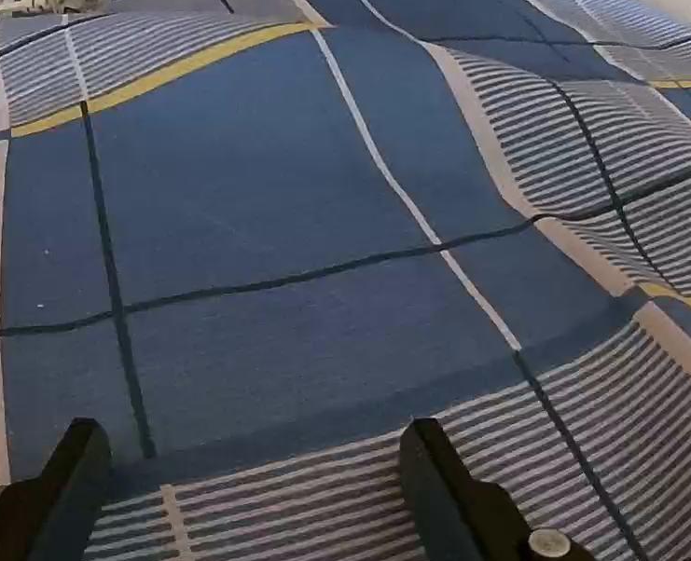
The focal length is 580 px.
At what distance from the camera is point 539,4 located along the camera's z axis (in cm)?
35.6

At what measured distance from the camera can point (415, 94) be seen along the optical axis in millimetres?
205

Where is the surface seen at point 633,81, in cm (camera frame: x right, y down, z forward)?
(17.5, -11.4, 29.5)

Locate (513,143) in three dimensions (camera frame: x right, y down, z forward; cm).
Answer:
(6.3, -4.9, 20.0)

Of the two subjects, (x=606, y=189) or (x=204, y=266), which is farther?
(x=606, y=189)

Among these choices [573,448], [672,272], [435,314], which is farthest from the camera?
[672,272]

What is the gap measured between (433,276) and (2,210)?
0.460ft

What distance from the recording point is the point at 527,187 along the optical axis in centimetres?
19.9

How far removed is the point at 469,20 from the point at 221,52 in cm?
17.7

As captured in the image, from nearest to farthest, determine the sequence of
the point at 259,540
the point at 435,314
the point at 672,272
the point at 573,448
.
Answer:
the point at 259,540 < the point at 573,448 < the point at 435,314 < the point at 672,272

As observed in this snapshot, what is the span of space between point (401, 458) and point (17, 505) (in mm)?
75

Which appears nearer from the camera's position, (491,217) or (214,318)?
(214,318)

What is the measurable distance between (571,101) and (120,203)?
16.7 centimetres

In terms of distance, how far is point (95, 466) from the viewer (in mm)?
99

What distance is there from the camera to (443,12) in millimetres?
319

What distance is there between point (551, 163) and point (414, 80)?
0.194ft

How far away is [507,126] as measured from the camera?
20.1cm

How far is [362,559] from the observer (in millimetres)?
107

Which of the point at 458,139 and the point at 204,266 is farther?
the point at 458,139

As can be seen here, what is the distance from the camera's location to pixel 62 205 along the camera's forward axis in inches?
6.68

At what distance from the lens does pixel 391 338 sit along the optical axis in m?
0.149

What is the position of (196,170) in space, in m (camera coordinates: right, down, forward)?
(-0.050, -0.038, 0.188)

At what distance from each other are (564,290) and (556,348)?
0.075 feet
